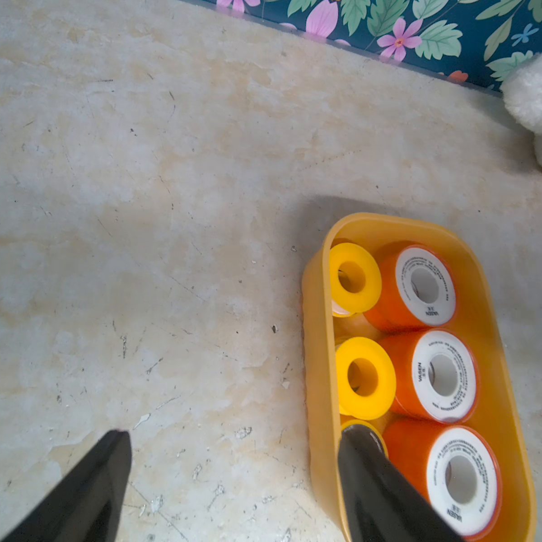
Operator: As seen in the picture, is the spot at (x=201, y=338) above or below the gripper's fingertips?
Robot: Above.
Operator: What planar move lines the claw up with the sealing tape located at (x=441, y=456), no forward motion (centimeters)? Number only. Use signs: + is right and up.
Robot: (+14.7, -12.6)
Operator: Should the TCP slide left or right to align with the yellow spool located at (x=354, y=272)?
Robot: right
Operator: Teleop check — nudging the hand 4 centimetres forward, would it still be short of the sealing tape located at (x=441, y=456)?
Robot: Yes.
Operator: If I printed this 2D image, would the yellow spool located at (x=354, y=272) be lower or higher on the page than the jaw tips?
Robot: Higher.
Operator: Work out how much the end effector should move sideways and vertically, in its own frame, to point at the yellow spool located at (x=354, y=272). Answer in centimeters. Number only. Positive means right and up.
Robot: (+10.1, -3.5)
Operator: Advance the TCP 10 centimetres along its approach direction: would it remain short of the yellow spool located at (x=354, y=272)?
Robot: Yes.
